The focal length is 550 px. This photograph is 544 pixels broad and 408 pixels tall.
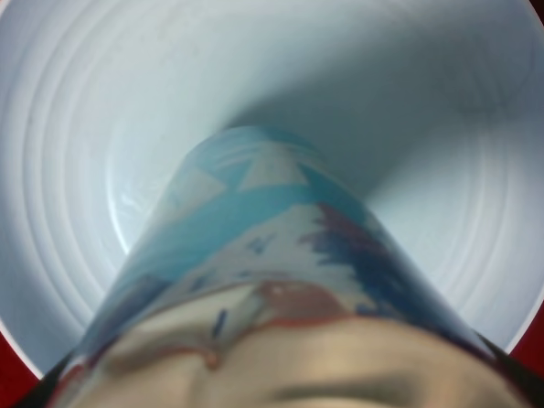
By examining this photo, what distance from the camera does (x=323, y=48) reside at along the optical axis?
0.212 m

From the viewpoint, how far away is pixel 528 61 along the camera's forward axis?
0.205m

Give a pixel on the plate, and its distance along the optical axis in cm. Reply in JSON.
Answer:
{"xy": [74, 121], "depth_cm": 21.2}

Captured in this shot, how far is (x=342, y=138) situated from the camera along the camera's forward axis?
0.222m

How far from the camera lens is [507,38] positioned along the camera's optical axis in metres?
0.203

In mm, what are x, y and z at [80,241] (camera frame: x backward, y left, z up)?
(-226, 77, -15)

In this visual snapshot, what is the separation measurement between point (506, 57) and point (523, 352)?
13.0 cm

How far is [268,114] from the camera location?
0.717 ft

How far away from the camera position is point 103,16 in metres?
0.199

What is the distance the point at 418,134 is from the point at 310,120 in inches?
1.71

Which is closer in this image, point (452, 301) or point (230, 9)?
point (230, 9)

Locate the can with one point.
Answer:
[257, 259]

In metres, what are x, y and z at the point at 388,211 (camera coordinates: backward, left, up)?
(-0.231, -0.048, -0.003)

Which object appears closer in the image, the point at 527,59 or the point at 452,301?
the point at 527,59

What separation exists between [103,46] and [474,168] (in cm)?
15.0

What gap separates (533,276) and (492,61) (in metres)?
0.086

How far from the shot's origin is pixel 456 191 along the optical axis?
227 millimetres

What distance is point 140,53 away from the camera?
207 mm
